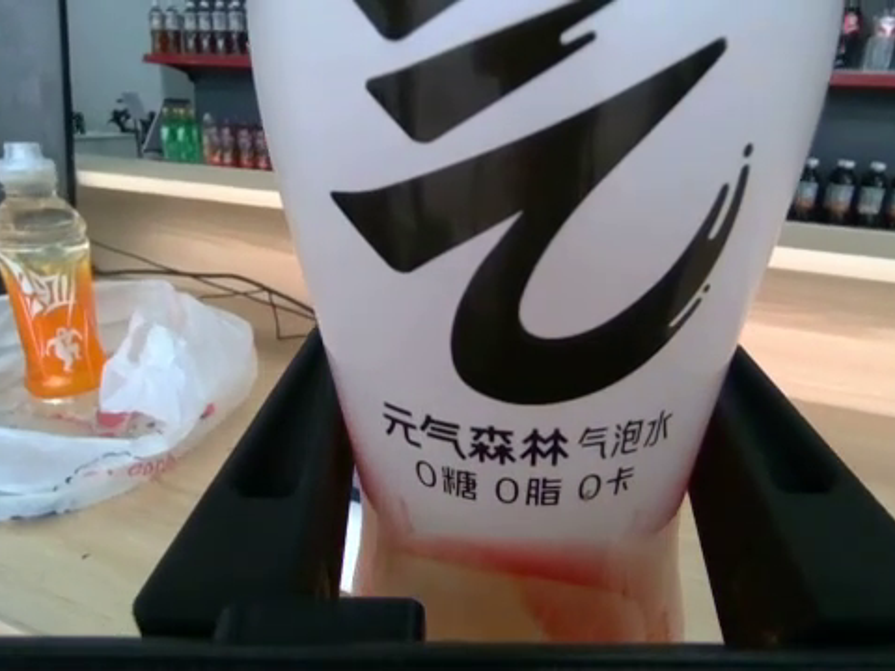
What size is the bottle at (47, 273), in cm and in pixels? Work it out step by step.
Actual size ≈ 21.8 cm
Opposite edges: (16, 143), (78, 400)
Size in pixels = √((78 - 16)² + (400 - 143)²) = 264 px
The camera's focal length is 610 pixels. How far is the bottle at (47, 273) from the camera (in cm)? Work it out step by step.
Distance from the camera = focal length · actual size / size in pixels = 610 · 21.8 / 264 = 50.4 cm
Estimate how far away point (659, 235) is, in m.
0.062
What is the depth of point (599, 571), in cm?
9.1
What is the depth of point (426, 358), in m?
0.072
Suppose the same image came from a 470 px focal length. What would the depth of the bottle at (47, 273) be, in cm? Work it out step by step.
Distance from the camera = focal length · actual size / size in pixels = 470 · 21.8 / 264 = 38.8 cm
